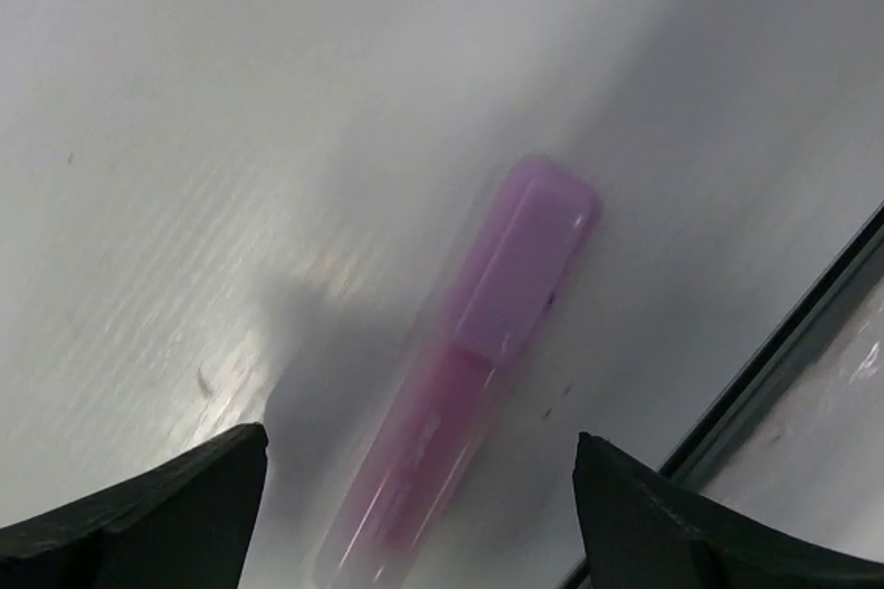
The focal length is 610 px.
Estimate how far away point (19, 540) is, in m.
0.078
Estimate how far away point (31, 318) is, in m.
0.150
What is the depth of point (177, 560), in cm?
10.1
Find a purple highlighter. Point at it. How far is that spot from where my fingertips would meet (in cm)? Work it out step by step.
Where the fingertips would meet: at (415, 446), depth ≈ 14.9 cm
Purple highlighter: at (464, 372), depth ≈ 14.9 cm
Ahead = object depth − fingertip depth = 14.9 − 14.9 = 0.0 cm
Right of the fingertips ≈ 1.2 cm
Down from the fingertips ≈ -1.8 cm
Distance = √(ahead² + right² + down²) = √(0.0² + 1.2² + (-1.8)²) = 2.2 cm
